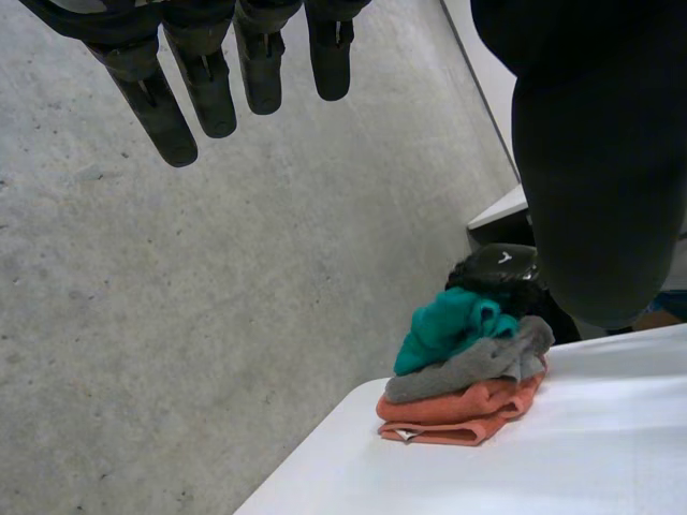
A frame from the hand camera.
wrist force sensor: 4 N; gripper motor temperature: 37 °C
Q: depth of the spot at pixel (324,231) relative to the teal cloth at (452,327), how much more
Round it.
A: by 47cm
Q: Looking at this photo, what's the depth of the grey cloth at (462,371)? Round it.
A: Depth: 56cm.
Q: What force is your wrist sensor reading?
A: My wrist force sensor is reading 4 N.
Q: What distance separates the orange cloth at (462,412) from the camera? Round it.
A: 54cm, roughly.
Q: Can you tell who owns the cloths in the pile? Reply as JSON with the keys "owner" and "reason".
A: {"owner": null, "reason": "I can't tell who owns the cloths from a photo"}
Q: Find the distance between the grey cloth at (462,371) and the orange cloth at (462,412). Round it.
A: About 5cm apart.
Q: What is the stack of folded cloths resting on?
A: A white tabletop
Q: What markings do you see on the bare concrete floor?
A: Small dark specks and pits
